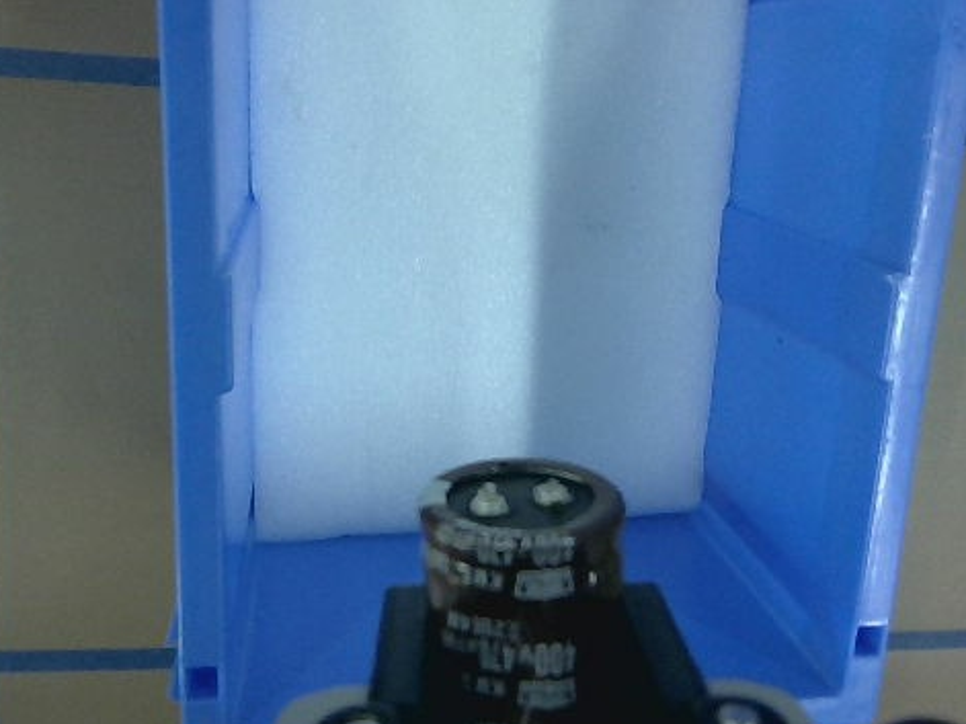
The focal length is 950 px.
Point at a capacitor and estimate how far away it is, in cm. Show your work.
Location: (519, 536)
Edge pixels: (429, 621), (612, 621)
Apparent size = 612 - 429 = 183 px
True size ~ 2.7 cm
Distance = focal length * true size / apparent size = 950 * 2.7 / 183 = 14.0 cm
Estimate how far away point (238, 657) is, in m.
0.291
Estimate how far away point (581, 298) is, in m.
0.373
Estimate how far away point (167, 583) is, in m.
0.392
